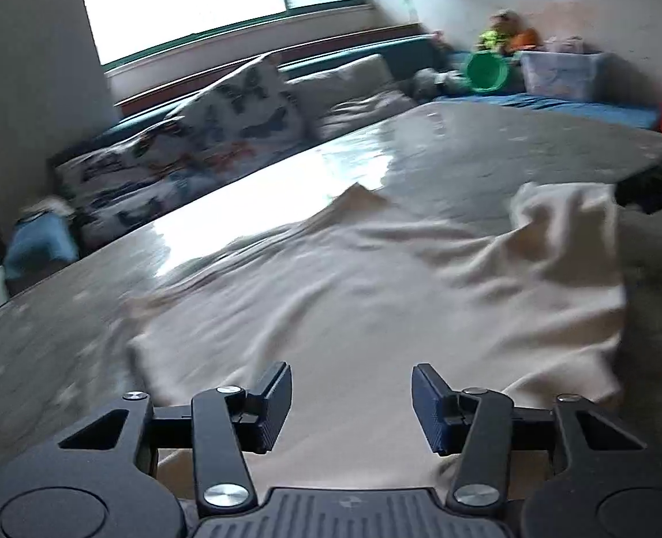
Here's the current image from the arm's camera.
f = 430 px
**Which is at less depth: pixel (498, 372) or pixel (579, 49)?**
Pixel (498, 372) is nearer.

**Which is at less depth: pixel (74, 114) or pixel (161, 44)?**
Pixel (74, 114) is nearer.

**Which is at less depth: pixel (118, 280) or pixel (70, 165)?**
Pixel (118, 280) is nearer.

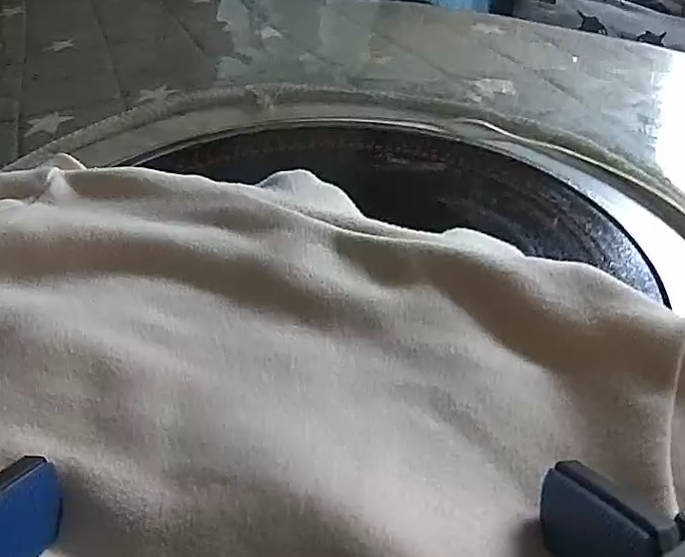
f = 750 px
**Which is at less depth: pixel (488, 521) or pixel (26, 497)?**
Pixel (26, 497) is nearer.

**Which is at less depth: pixel (599, 286) or pixel (619, 102)?**
Pixel (599, 286) is nearer.

**Which is at less depth: pixel (131, 199) or pixel (312, 33)?**
Pixel (131, 199) is nearer.

